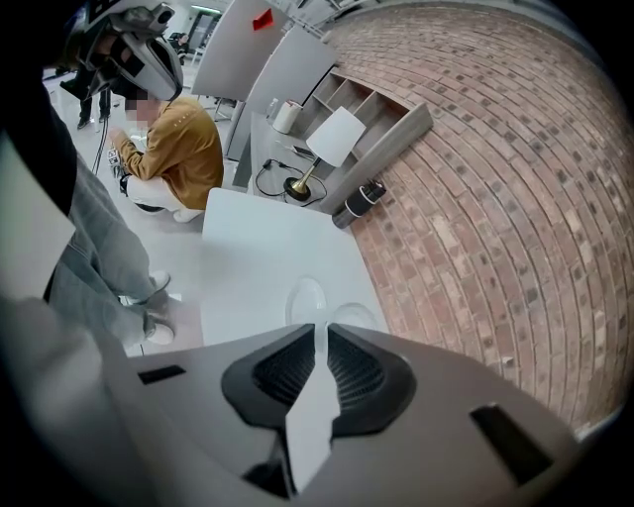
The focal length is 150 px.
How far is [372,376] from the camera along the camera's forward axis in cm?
5.8

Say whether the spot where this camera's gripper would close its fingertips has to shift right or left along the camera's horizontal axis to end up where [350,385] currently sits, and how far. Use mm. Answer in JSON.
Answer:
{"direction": "right", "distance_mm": 26}

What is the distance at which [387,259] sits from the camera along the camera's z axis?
576mm

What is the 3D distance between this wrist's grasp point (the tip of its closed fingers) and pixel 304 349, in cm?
2.1

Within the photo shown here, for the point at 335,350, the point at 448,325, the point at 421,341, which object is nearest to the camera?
the point at 335,350

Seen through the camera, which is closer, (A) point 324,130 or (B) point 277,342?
(B) point 277,342

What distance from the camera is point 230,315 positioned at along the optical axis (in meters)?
0.266

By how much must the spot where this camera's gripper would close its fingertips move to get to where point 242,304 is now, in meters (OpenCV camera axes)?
(-0.160, 0.062, 0.185)

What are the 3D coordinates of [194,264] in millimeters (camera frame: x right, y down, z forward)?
(-848, 95, 840)

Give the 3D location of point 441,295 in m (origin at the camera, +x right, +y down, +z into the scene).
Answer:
(0.408, 0.150, 0.411)

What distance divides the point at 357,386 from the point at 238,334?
0.280 metres

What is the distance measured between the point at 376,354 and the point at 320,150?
54.3 cm

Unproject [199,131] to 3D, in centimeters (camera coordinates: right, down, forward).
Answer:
(-59.1, -59.0, 49.6)

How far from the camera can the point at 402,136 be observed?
1.462ft

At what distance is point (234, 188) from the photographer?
134.1 cm

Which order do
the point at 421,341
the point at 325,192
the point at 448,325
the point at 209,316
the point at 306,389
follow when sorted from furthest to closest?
the point at 325,192 > the point at 421,341 > the point at 448,325 > the point at 306,389 > the point at 209,316

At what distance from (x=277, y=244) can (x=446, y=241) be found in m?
0.542

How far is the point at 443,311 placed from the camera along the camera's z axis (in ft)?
1.308

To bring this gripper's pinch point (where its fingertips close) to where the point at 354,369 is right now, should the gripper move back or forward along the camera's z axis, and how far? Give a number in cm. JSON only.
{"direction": "back", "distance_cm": 3.3}

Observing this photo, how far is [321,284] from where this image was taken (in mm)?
453

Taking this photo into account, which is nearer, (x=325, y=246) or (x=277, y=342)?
(x=277, y=342)

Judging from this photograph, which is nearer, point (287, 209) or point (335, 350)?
point (335, 350)

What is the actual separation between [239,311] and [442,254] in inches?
23.84

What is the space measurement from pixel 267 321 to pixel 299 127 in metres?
1.353

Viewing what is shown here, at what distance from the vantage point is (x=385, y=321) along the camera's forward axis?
558 mm

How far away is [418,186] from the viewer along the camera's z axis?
0.483 metres

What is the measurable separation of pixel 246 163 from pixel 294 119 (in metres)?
0.622
